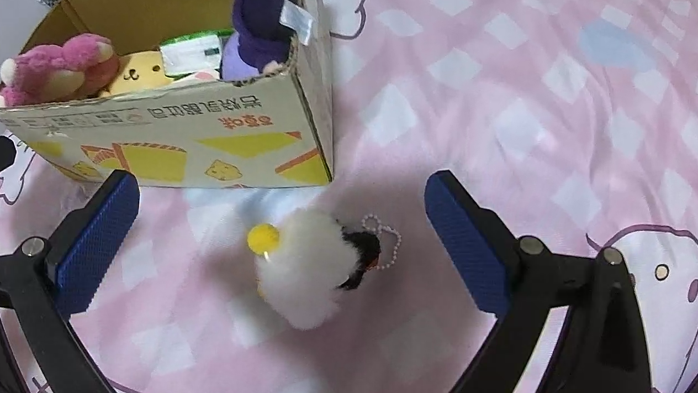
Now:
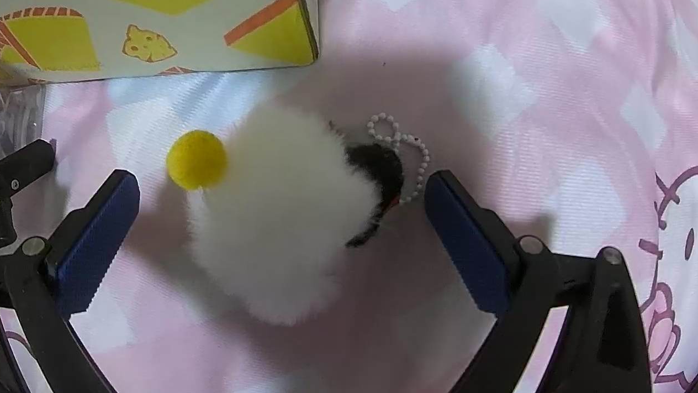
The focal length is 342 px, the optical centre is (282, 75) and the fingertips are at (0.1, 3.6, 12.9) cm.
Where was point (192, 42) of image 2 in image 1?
[254, 171]
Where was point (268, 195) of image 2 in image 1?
[299, 260]
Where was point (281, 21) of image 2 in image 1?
[309, 162]
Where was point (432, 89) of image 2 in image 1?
[406, 196]
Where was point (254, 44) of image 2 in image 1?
[292, 173]
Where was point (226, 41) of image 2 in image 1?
[275, 171]
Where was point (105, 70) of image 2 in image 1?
[185, 182]
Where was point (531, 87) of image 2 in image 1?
[477, 190]
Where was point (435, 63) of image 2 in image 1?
[409, 179]
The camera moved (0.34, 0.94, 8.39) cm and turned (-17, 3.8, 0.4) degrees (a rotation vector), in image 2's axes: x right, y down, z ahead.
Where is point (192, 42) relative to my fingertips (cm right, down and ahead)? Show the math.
Same point in image 1: (254, 171)
Lens distortion: small
Without the rotation = (254, 171) rotated by (17, -3.8, -0.4) degrees = (233, 68)
Shift in x = 233 - 192 = 41 px
Pixels from centre = 233 - 282 = -49 px
Depth = (focal length * move right - pixels from centre * move ahead) / shift = (342 * 0.34 - (-49) * 8.39) / 41 = (116.28 - (-411.11)) / 41 = 527.39 / 41 = 12.9 cm
Right of the camera = (x - centre x) * depth / focal length = (192 - 282) * 12.9 / 342 = -3.4 cm
Down from the camera = (y - centre y) * depth / focal length = (42 - 75) * 12.9 / 342 = -1.2 cm
Offset = (right, down, depth) - fingertips = (-3.4, -1.2, 12.9) - (0.1, 3.6, 12.9) = (-3.5, -4.8, 0.0) cm
Between the fingers? no
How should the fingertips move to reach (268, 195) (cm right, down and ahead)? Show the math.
Same point in image 1: (299, 260)
Lens distortion: too large to triangulate
Estimated depth ≈ 10.7 cm
Right of the camera ≈ -0.4 cm
Down from the camera ≈ 3.9 cm
Offset = (right, down, depth) - fingertips = (-0.4, 3.9, 10.7) - (0.1, 3.6, 12.9) = (-0.5, 0.3, -2.2) cm
Between the fingers? yes
